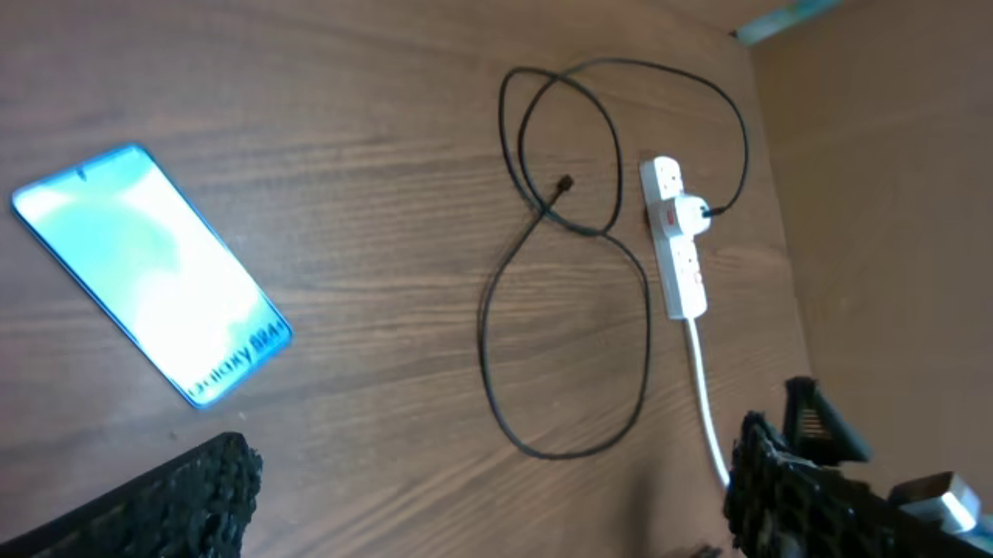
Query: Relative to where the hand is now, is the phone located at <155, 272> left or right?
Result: Left.
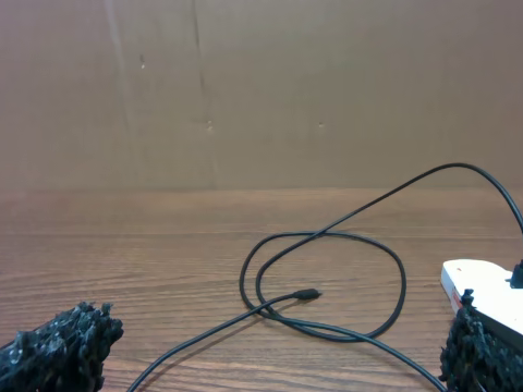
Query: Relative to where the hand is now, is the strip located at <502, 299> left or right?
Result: Right.
